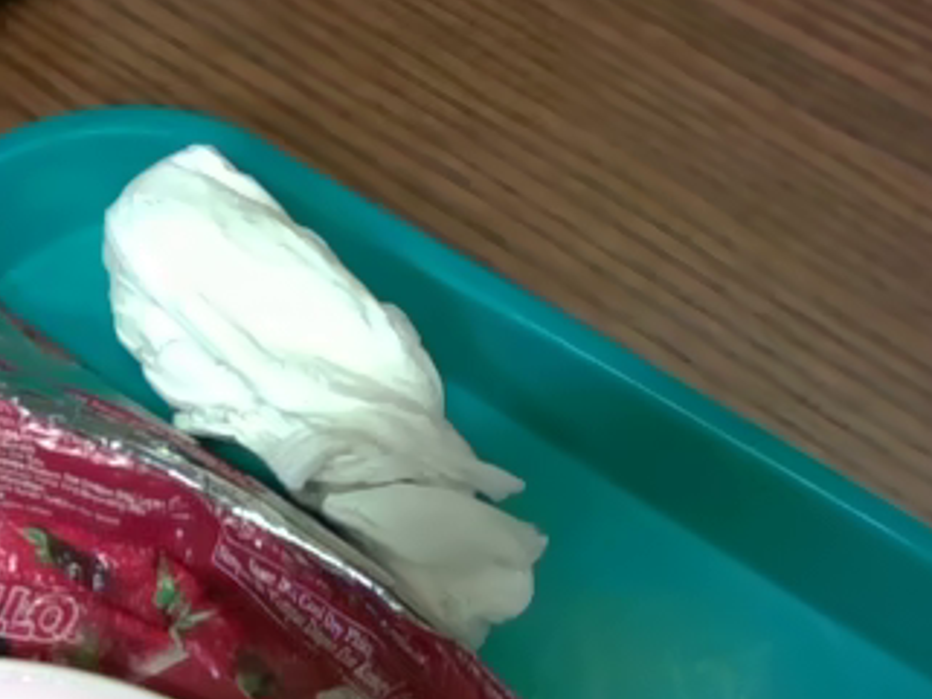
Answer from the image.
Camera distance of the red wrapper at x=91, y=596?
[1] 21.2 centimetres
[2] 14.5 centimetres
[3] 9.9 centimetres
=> 2
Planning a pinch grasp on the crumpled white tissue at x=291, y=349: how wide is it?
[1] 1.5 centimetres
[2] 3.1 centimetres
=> 2
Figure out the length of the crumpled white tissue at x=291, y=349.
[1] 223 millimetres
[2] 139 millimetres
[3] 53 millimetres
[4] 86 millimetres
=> 4
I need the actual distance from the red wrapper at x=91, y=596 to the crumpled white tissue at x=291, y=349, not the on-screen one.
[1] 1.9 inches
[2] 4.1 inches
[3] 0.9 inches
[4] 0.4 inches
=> 1
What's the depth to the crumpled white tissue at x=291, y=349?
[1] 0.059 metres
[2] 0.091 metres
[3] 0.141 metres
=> 3
